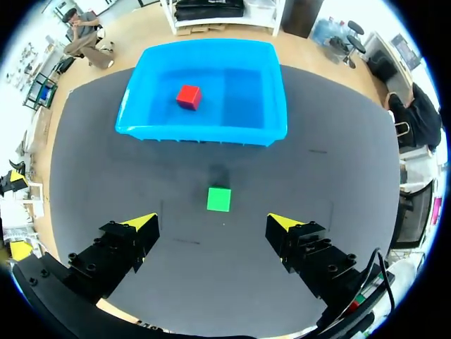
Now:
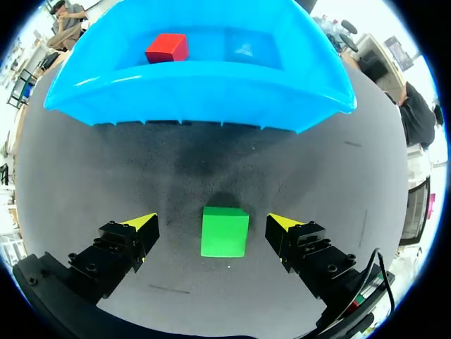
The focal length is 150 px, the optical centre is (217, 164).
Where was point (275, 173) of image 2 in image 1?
[250, 170]
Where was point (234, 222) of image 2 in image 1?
[223, 192]
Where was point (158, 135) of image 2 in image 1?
[187, 148]
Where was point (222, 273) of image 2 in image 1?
[220, 228]
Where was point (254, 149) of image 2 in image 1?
[238, 156]
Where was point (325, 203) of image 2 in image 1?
[287, 190]
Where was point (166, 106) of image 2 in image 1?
[192, 136]
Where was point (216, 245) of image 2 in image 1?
[215, 203]
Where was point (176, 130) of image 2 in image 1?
[197, 146]
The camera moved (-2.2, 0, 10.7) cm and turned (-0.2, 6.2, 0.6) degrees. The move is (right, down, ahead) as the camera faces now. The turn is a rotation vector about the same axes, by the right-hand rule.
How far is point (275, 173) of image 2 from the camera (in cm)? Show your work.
Same point in image 1: (250, 170)
Lens distortion: small
With the camera's turn undone = (250, 170) rotated by (0.2, -6.2, -0.6) degrees = (233, 169)
Parallax in x = 233 - 275 = -42 px
Pixels from centre = 233 - 217 = 16 px
Depth = (focal length · move right - pixels from centre · move ahead) / parallax = (150 · (-2.2) - 16 · 10.7) / (-42) = (-330 - 171.2) / (-42) = -501.2 / (-42) = 11.9 cm
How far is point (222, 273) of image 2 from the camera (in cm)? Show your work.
Same point in image 1: (220, 228)
Lens distortion: too large to triangulate
Depth by eye ≈ 10.7 cm
